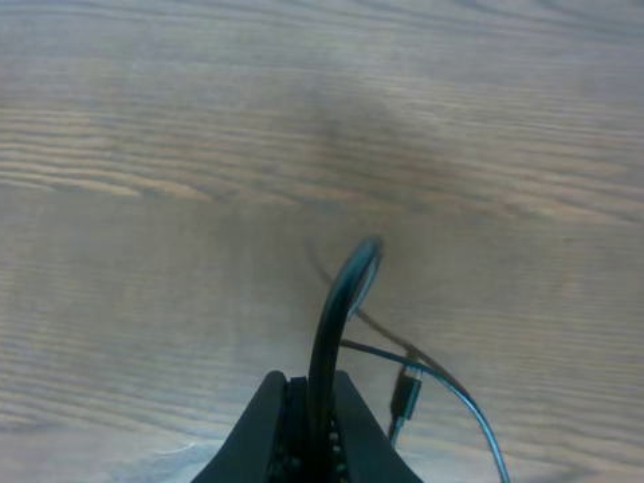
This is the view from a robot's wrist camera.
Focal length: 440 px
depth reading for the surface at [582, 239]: 0.35 m.
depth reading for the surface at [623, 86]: 0.40 m.
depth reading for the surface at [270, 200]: 0.36 m.
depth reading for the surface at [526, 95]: 0.40 m.
